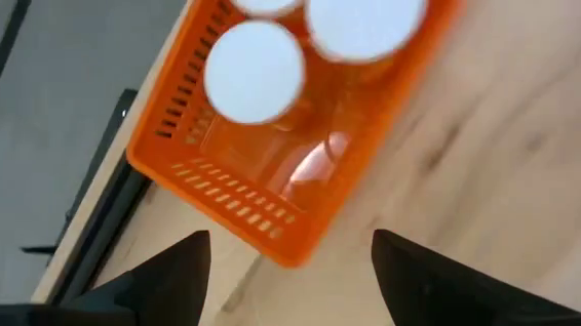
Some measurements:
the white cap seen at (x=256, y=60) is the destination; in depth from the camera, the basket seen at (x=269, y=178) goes closer
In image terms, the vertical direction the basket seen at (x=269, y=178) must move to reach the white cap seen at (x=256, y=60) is up.
